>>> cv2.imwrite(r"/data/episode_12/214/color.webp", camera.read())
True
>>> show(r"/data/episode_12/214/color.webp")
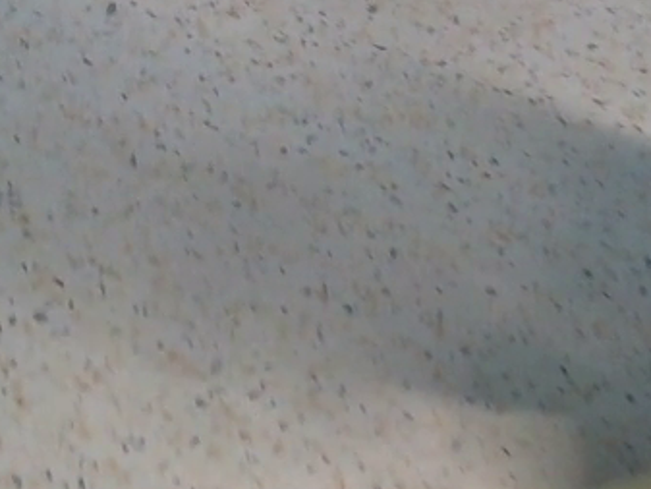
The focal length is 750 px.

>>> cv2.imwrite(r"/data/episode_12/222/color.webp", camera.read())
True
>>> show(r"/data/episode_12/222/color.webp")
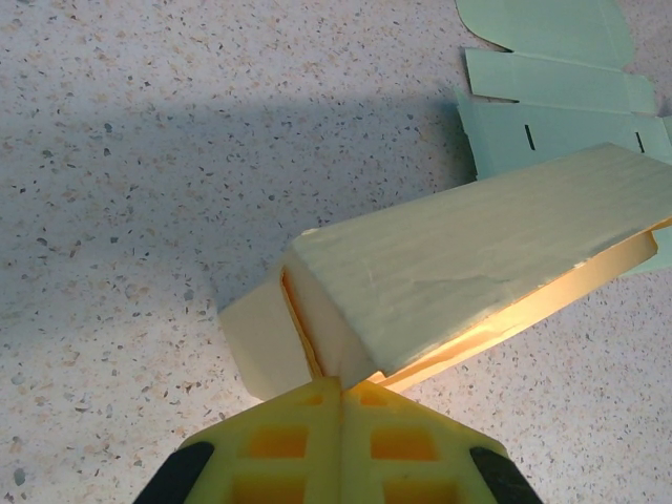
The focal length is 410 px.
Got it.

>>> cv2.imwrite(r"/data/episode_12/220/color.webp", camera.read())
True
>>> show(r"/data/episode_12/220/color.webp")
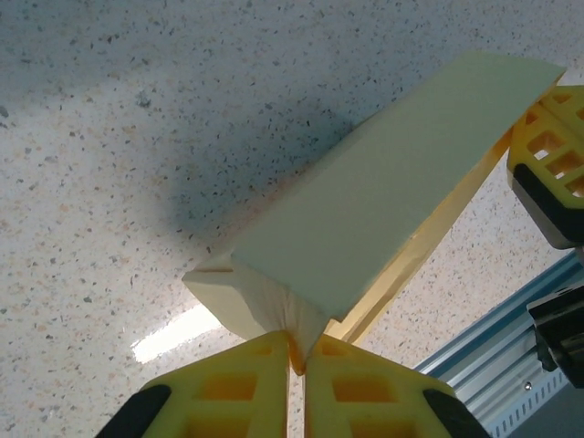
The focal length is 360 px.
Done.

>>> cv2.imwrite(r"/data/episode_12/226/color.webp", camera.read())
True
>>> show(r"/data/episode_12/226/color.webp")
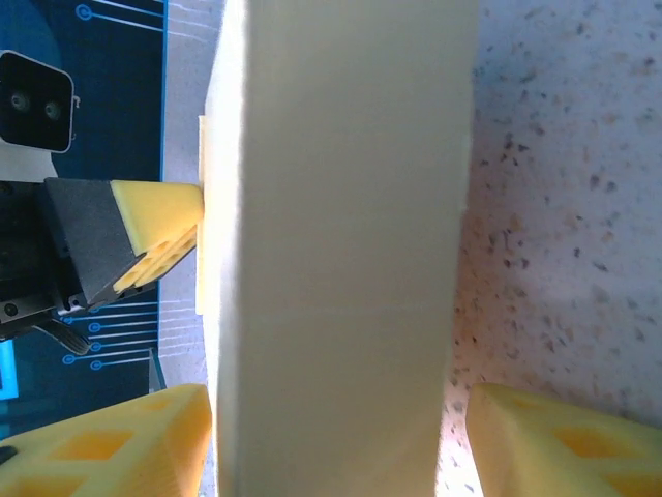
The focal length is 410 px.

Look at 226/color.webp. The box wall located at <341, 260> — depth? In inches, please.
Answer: Approximately 2.7 inches
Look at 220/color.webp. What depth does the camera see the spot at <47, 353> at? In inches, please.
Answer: Approximately 7.8 inches
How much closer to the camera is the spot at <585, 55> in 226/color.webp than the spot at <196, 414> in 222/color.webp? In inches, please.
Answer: 3.6 inches
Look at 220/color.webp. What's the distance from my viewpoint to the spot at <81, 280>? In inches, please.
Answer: Approximately 7.8 inches
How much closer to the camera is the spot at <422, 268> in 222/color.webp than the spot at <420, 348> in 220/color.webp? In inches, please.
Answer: 8.8 inches
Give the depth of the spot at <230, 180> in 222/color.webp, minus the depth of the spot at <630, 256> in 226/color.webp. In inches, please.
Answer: 4.9 inches
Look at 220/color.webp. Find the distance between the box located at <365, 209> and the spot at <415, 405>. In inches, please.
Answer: Approximately 1.9 inches
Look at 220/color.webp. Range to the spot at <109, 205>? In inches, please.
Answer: Approximately 7.7 inches
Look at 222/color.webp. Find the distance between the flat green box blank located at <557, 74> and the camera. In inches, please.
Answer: Approximately 13.0 inches
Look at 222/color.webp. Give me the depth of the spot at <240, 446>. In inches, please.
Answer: Approximately 2.5 inches
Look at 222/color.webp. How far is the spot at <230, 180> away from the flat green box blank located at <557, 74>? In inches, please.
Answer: Approximately 11.3 inches
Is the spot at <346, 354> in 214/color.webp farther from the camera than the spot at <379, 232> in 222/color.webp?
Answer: Yep
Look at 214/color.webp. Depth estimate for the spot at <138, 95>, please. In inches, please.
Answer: Approximately 9.8 inches
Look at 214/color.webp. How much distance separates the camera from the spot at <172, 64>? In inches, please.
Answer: Approximately 10.1 inches
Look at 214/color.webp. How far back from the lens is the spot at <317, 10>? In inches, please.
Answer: Approximately 11.0 inches
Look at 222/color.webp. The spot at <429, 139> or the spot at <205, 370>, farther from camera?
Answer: The spot at <429, 139>
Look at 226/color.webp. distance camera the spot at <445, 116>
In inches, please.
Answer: Approximately 2.7 inches
